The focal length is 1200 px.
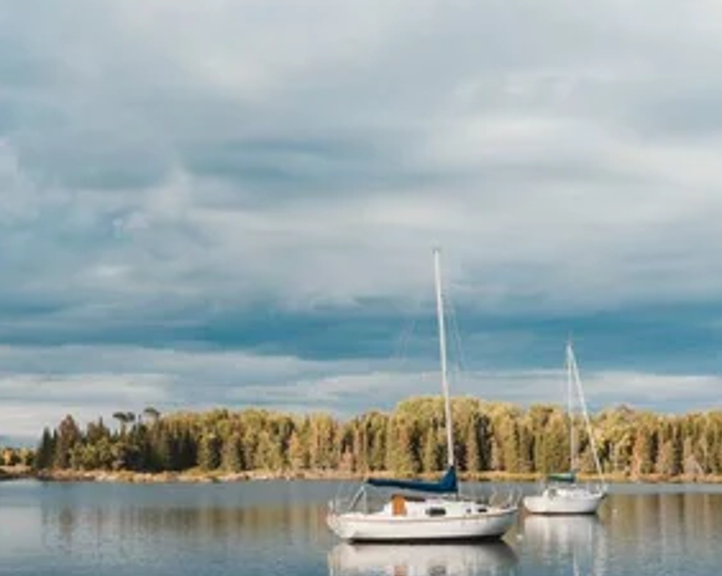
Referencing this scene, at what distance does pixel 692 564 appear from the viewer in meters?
69.3

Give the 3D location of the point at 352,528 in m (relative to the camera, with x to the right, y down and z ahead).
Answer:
(-0.63, 15.47, 76.39)

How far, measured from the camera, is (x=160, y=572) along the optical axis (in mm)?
61666

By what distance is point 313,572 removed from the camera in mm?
62495

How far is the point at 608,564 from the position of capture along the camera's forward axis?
228 feet

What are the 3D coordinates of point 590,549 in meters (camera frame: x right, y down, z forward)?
(14.87, 17.23, 79.98)

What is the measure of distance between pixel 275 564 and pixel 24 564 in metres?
14.1

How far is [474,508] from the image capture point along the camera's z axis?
7841 cm

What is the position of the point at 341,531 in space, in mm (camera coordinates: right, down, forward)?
(-1277, 15604, 76181)

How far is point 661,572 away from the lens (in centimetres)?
6503

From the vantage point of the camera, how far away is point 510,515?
79.3 metres

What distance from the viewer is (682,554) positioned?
75638mm

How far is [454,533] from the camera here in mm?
78000
